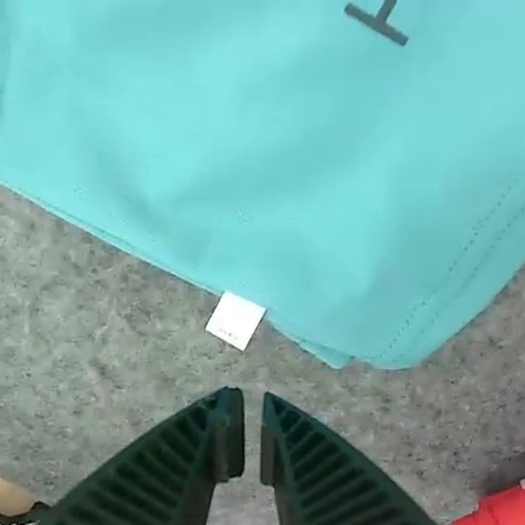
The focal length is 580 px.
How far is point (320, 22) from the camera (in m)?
0.157
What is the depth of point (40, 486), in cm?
25.0
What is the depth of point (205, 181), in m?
0.180
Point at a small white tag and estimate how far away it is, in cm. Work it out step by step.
Position in the image: (234, 320)
Edge pixels: (214, 308), (255, 331)
Span in the image = √((255 − 214)² + (331 − 308)²) = 47 px
True span ≈ 1.6 cm
Distance from the camera = focal length × true span ÷ span in the image = 580 × 1.6 ÷ 47 = 19.7 cm
